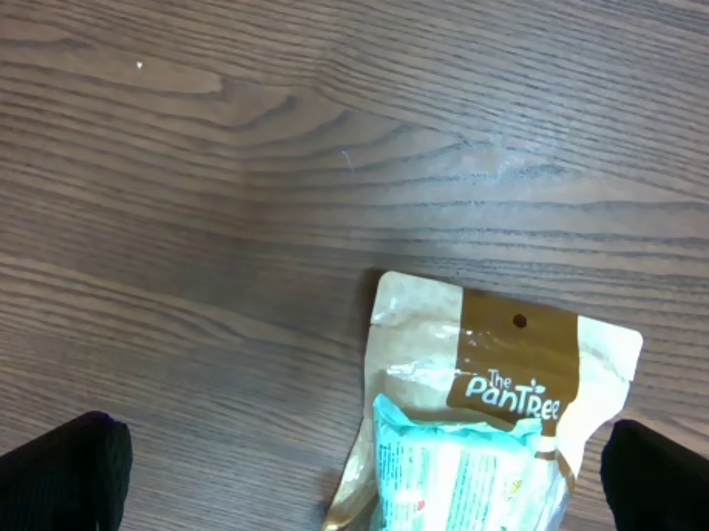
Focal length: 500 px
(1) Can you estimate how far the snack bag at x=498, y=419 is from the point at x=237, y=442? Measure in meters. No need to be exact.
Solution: 0.15 meters
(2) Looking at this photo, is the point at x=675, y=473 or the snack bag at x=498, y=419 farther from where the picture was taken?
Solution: the snack bag at x=498, y=419
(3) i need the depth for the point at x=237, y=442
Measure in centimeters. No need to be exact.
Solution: 29 centimeters
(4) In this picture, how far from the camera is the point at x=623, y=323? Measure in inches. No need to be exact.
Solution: 11 inches
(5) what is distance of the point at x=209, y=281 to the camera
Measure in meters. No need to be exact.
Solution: 0.28 meters
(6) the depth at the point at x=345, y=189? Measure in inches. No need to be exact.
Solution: 11 inches
